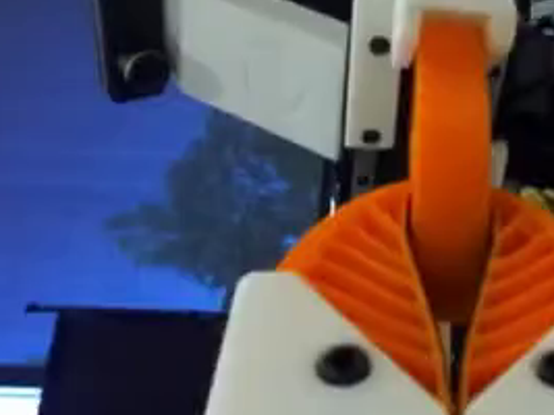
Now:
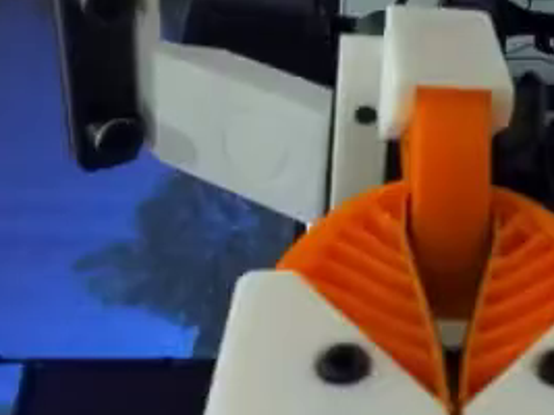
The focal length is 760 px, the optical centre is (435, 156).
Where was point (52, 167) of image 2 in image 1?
[87, 120]
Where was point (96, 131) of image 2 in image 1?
[126, 63]
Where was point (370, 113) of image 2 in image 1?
[383, 43]
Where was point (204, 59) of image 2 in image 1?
out of view
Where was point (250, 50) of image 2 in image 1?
out of view
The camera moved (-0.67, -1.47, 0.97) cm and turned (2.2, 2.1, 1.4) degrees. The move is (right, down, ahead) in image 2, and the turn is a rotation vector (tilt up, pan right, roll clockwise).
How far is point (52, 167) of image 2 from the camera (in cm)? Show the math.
In image 1: (87, 120)
Lens distortion: small
Corrected for the turn = (87, 120) rotated by (-2.2, -2.1, -1.4) degrees = (53, 158)
Disparity in y = 158 - 167 = -9 px, too small to triangulate
Depth by eye ≈ 246.5 cm
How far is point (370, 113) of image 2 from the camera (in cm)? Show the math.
In image 1: (383, 43)
Lens distortion: small
Corrected for the turn = (383, 43) rotated by (-2.2, -2.1, -1.4) degrees = (353, 74)
Disparity in y = 74 - 113 = -39 px
Pixels from centre = 74 - 156 = -82 px
Depth = (focal length * move down - pixels from centre * move ahead) / disparity = (760 * (-1.47) - (-82) * 0.97) / (-39) = (-1117.2 - (-79.54)) / (-39) = -1037.66 / (-39) = 26.6 cm
